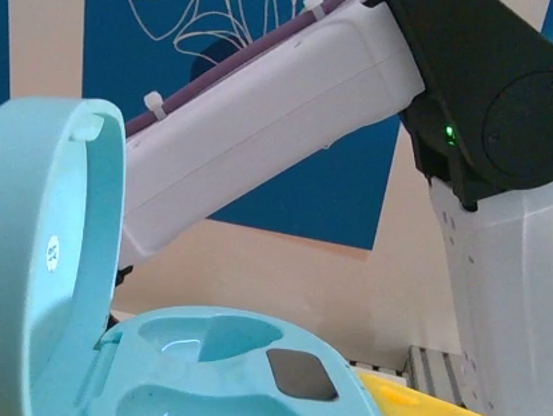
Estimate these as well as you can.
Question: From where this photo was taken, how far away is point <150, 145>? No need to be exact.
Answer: It's roughly 251 millimetres from the lens.

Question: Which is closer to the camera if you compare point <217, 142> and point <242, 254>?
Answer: The closer one is point <217, 142>.

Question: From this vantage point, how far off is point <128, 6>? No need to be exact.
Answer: About 648 millimetres from the camera.

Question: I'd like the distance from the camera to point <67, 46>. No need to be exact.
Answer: Its depth is about 673 millimetres.

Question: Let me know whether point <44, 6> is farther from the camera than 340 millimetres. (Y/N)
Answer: Y.

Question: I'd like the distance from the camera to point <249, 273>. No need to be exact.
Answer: Point <249, 273> sits about 733 millimetres away.

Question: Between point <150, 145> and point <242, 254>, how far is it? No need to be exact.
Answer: My estimate is 486 millimetres.

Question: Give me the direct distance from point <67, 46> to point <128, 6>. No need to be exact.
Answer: They're about 103 millimetres apart.

